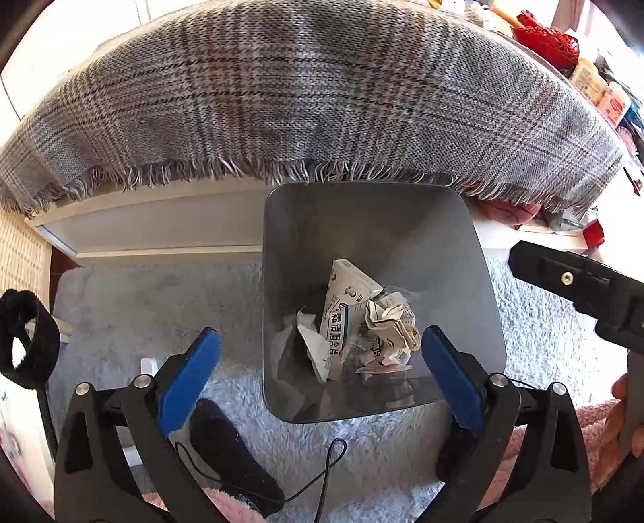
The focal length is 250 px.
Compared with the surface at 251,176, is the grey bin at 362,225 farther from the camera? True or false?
True.
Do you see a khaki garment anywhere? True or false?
False.
